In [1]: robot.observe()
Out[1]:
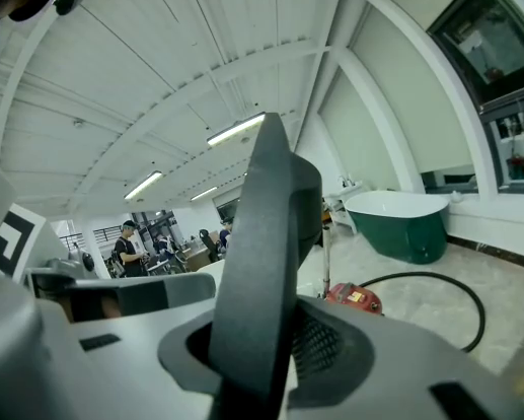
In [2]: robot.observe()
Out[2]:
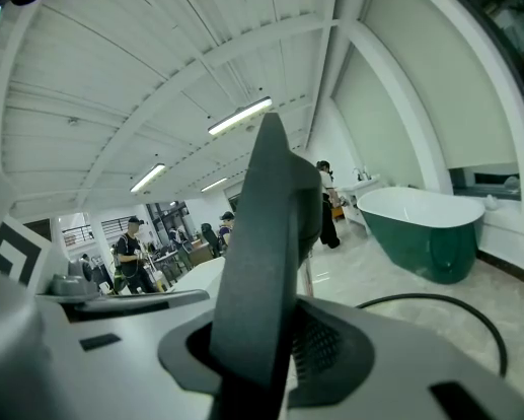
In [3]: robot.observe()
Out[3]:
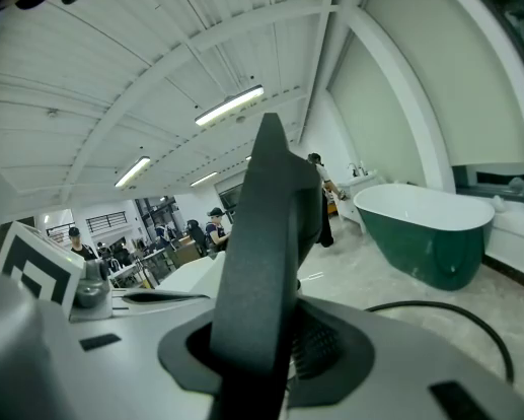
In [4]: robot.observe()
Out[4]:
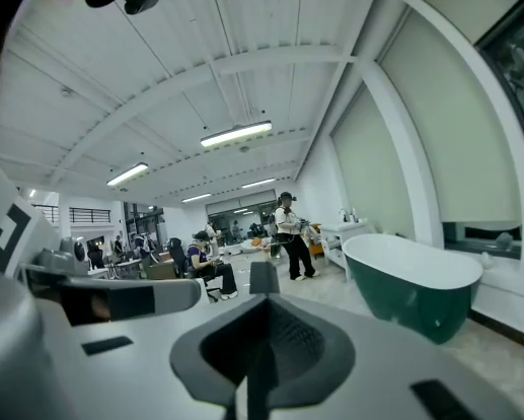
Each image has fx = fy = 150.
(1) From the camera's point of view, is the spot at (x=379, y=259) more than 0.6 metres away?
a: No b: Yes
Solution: b
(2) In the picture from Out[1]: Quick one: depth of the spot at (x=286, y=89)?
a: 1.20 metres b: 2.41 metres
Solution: b
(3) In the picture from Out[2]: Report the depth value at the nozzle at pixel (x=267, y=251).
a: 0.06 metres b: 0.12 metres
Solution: a
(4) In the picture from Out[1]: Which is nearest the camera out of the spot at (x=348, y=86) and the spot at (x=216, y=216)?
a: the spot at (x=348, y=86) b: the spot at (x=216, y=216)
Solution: a
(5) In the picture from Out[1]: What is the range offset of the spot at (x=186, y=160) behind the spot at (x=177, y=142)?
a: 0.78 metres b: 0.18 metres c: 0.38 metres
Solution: a
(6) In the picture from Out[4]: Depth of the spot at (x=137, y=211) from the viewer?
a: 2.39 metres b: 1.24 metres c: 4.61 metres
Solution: c
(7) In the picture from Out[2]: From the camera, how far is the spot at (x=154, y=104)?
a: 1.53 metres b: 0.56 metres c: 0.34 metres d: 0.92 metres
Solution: a
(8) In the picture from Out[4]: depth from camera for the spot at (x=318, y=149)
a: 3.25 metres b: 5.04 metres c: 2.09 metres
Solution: a
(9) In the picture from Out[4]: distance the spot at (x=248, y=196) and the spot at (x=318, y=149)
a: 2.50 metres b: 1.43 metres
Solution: a
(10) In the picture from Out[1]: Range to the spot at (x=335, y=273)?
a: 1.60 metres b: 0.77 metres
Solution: a
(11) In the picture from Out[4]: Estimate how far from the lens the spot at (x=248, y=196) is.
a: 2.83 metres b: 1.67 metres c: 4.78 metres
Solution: c
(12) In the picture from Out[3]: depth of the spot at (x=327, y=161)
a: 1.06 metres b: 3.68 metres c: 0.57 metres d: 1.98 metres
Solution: b
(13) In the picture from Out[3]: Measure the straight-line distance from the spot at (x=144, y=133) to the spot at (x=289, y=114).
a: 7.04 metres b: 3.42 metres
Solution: b
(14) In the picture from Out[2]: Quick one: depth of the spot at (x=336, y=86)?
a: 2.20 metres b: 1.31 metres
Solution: a
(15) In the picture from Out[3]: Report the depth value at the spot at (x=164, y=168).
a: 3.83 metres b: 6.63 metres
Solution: a
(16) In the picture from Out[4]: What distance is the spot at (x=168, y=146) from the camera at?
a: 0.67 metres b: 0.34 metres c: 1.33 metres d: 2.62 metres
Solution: d
